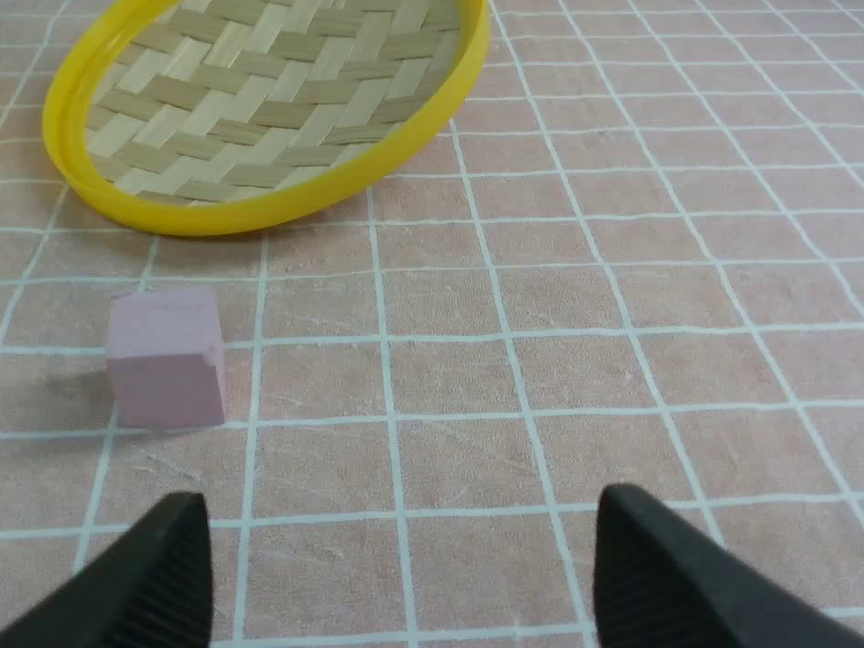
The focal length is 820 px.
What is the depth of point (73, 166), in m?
0.383
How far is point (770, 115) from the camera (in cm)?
43.6
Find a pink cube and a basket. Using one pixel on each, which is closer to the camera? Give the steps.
Pink cube: pixel (166, 347), depth ≈ 26.1 cm
Basket: pixel (239, 104), depth ≈ 41.4 cm
Compare the depths: 26.1 < 41.4
Answer: pink cube
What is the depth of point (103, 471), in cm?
26.8
